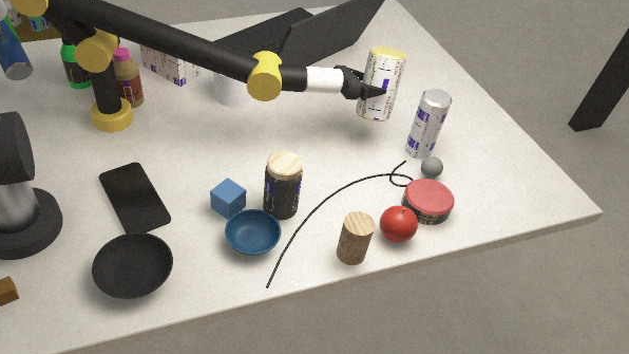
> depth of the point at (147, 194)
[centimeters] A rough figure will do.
Approximately 85 centimetres.
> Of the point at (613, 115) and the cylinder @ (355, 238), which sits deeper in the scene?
That would be the point at (613, 115).
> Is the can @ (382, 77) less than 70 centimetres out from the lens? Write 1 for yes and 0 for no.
0
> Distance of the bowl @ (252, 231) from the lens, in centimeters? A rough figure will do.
Roughly 83 centimetres from the viewpoint.
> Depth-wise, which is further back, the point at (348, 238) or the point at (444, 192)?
The point at (444, 192) sits farther back.
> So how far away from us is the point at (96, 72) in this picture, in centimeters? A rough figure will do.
86 centimetres or so.
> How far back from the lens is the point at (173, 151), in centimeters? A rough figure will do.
It's about 94 centimetres away.
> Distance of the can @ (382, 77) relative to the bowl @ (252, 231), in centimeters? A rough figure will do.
I get 35 centimetres.
